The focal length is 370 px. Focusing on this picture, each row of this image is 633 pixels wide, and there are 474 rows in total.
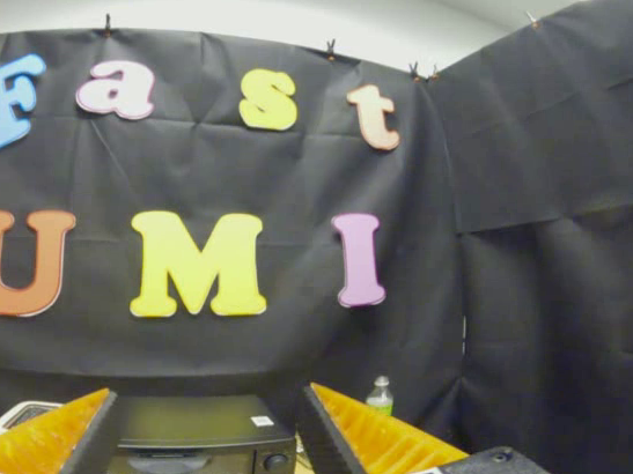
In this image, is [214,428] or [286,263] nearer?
[214,428]

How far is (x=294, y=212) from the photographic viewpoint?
1051 mm

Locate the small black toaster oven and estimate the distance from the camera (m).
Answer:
(193, 459), 0.410 m

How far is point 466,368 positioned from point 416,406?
0.222 metres

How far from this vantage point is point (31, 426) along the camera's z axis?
7.9 centimetres

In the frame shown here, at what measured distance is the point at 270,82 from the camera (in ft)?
3.674

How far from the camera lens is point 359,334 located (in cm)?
103.3

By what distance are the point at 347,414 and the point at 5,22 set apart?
1.646 m

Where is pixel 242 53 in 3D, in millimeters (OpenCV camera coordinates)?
(-207, -715, 1103)

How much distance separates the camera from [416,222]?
1.205 m

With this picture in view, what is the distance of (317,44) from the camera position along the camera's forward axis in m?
1.295

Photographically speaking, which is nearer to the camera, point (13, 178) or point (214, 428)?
point (214, 428)

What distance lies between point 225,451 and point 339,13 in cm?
184.8

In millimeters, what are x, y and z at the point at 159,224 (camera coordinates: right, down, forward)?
(-386, -36, 863)

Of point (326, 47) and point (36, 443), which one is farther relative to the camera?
point (326, 47)

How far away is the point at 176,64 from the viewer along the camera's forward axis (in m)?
0.988

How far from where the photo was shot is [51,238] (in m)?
0.714

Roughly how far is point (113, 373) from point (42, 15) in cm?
145.5
